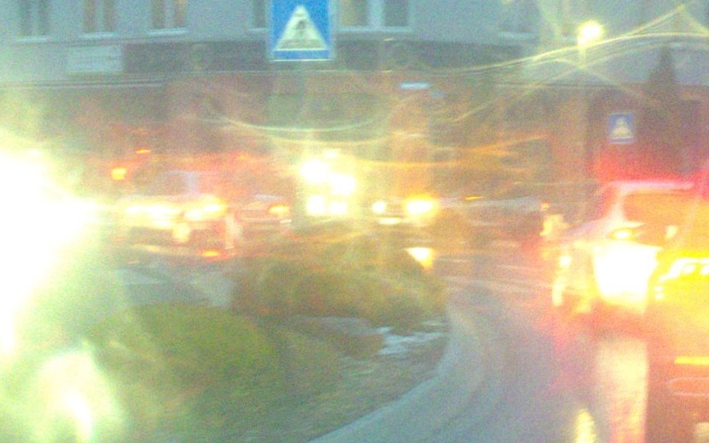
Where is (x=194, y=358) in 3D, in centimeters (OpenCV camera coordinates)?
(-81, 69, 1304)

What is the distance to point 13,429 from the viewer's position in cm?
988

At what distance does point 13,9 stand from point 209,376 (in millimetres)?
57301

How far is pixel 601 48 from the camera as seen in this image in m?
66.9

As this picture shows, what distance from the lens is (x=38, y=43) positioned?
68.5 meters

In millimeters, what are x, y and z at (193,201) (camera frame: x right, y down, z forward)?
(-2232, -275, 35472)

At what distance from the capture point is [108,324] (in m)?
13.3

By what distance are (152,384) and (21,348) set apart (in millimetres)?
939

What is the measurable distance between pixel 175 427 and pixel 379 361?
6619mm

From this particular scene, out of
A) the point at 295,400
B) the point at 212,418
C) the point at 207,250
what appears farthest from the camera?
the point at 207,250

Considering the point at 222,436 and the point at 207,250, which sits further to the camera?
the point at 207,250

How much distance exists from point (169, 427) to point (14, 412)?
73 cm

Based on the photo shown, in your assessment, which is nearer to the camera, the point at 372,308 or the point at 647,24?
the point at 372,308

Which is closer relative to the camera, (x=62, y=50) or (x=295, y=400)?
(x=295, y=400)

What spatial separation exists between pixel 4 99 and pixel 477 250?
139ft

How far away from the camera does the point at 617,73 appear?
6800 centimetres

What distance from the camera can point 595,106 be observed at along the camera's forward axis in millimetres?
66614

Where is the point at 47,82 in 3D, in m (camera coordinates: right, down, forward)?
(-8.17, -3.68, 68.25)

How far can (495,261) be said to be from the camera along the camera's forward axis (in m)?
29.9

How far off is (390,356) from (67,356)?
19.8 ft

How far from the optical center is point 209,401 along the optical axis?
12.9 meters

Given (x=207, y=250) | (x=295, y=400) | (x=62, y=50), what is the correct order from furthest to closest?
(x=62, y=50), (x=207, y=250), (x=295, y=400)

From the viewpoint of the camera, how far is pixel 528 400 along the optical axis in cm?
1697
